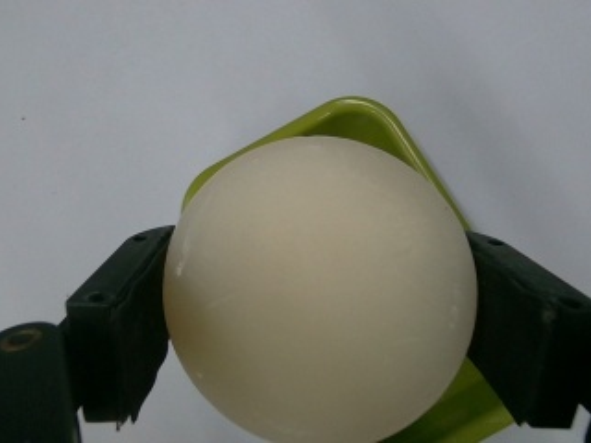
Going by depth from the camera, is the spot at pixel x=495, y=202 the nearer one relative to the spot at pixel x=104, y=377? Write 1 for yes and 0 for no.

0

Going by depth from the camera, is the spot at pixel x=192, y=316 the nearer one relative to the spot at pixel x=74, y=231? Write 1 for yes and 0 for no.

1

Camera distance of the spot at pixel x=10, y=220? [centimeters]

18.8 cm

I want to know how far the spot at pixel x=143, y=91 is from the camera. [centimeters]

19.7 cm

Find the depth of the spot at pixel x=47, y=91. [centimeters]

20.0 cm

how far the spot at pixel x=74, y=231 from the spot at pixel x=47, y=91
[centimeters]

7.8 cm

